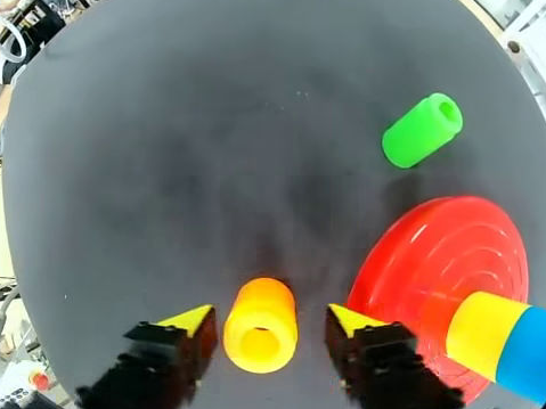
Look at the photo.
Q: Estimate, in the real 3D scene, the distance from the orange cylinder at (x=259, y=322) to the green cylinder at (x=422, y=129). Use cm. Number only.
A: 11.1
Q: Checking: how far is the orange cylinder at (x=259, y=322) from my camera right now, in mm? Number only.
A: 73
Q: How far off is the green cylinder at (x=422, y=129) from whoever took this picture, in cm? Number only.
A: 9.7
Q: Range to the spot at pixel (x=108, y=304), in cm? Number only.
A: 12.5
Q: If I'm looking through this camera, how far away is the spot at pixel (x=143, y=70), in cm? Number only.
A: 15.2
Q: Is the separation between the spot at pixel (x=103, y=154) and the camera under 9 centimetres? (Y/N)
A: N
